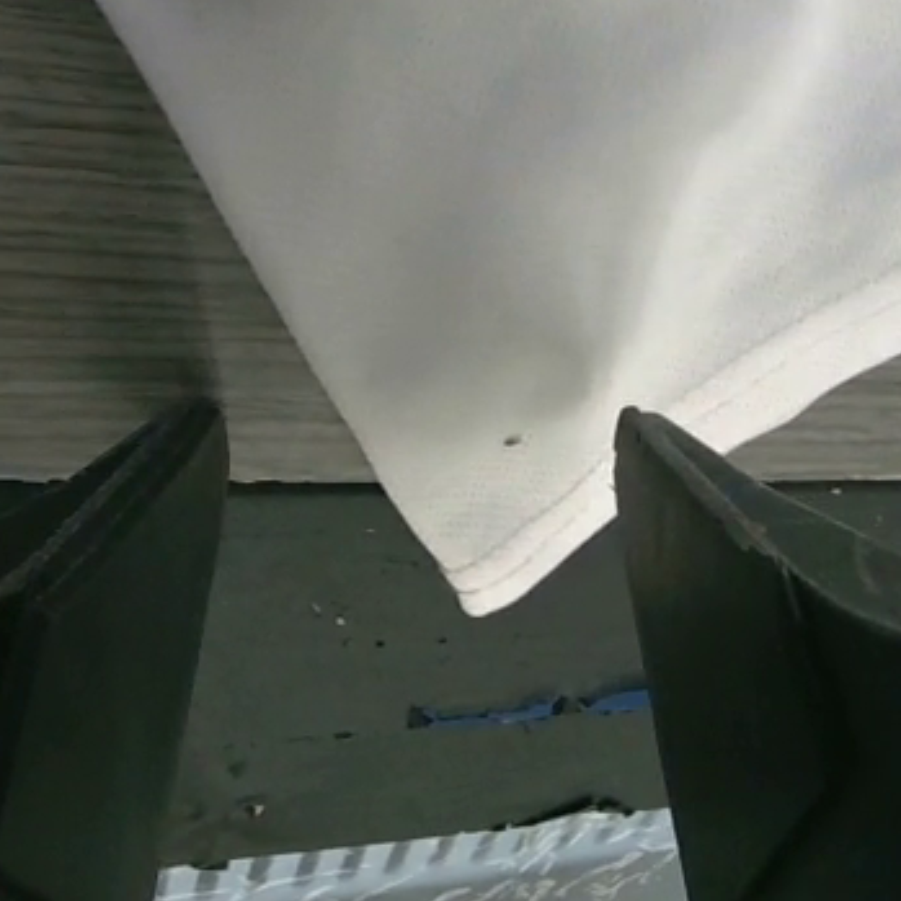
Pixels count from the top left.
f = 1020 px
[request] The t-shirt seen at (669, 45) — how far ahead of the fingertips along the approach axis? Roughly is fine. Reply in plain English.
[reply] The forward distance from the fingertips along the gripper's pointing direction to the t-shirt seen at (669, 45) is 3 centimeters.
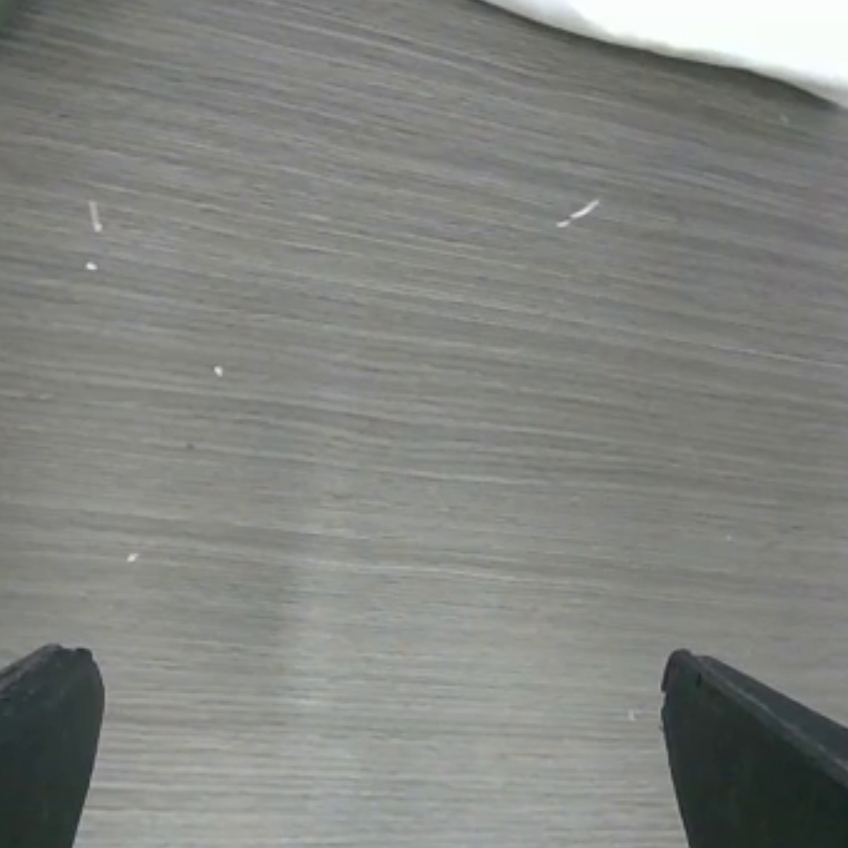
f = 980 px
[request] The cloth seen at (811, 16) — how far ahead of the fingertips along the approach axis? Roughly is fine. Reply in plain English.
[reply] The forward distance from the fingertips along the gripper's pointing direction to the cloth seen at (811, 16) is 32 centimeters.
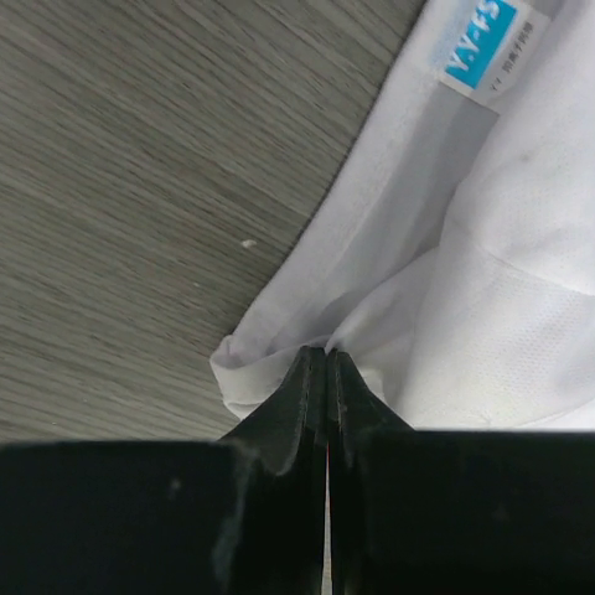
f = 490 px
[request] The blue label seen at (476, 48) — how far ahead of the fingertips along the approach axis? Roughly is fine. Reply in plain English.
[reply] The forward distance from the fingertips along the gripper's pointing direction to the blue label seen at (476, 48) is 5 centimeters.
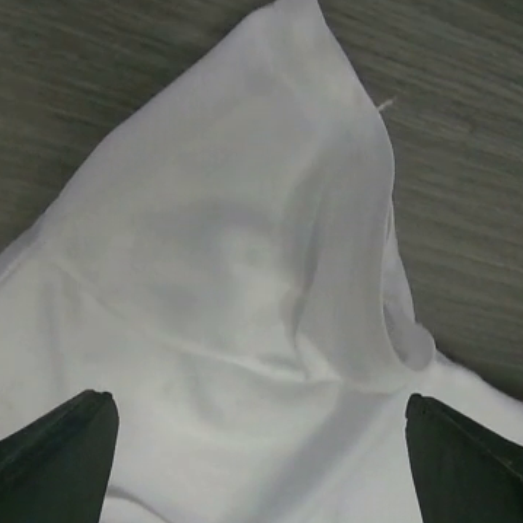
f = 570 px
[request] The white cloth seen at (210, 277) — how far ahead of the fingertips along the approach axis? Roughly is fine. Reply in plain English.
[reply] The forward distance from the fingertips along the gripper's pointing direction to the white cloth seen at (210, 277) is 9 centimeters.
